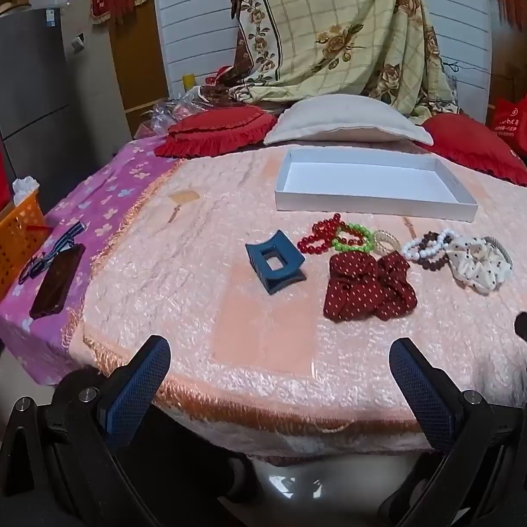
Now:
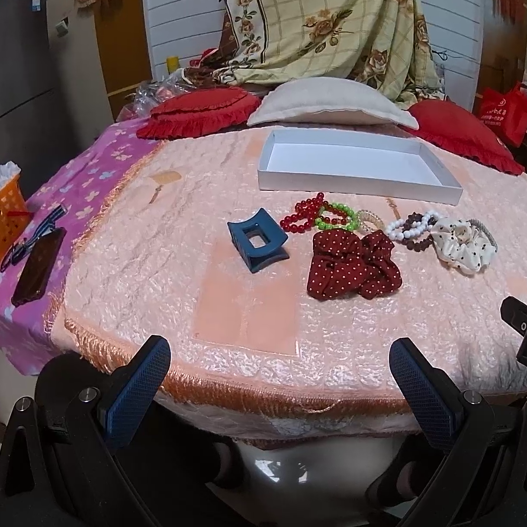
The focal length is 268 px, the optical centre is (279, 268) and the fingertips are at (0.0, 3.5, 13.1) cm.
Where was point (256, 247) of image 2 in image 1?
[274, 269]
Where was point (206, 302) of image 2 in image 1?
[224, 323]
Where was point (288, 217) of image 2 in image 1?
[305, 239]
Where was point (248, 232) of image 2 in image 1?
[265, 254]
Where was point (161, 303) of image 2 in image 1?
[179, 323]
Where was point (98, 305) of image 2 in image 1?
[117, 322]
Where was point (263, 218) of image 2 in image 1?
[280, 240]
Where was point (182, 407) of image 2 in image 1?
[198, 424]
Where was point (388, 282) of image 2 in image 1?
[403, 303]
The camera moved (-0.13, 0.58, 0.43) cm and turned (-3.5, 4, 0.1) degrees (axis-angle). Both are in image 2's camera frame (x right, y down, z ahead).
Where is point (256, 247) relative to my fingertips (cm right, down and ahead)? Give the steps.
Match in image 1: (274, 269)
Lens distortion: small
Corrected for the turn = (274, 269) rotated by (3.5, -4, -0.1) degrees = (255, 253)
Disparity in y = 253 - 247 = 6 px, too small to triangulate
Estimated depth ~ 27.6 cm
Right of the camera = (x - centre x) * depth / focal length = (256 - 279) * 27.6 / 268 = -2.4 cm
Down from the camera = (y - centre y) * depth / focal length = (247 - 268) * 27.6 / 268 = -2.2 cm
Offset = (right, down, depth) - fingertips = (-2.4, -2.2, 27.6) - (0.0, 3.5, 13.1) = (-2.4, -5.7, 14.5) cm
If I closed now, would that point be between the fingertips? no
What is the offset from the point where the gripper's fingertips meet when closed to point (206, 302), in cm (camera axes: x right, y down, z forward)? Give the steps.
Match in image 1: (224, 323)
Lens distortion: small
Corrected for the turn = (224, 323) rotated by (3.5, -4, -0.1) degrees = (205, 307)
Disparity in y = 307 - 302 = 5 px, too small to triangulate
Estimated depth ~ 25.3 cm
Right of the camera ~ -7.2 cm
Down from the camera ~ 3.3 cm
Offset = (right, down, depth) - fingertips = (-7.2, 3.3, 25.3) - (0.0, 3.5, 13.1) = (-7.2, -0.2, 12.2) cm
If I closed now, would that point be between the fingertips? no
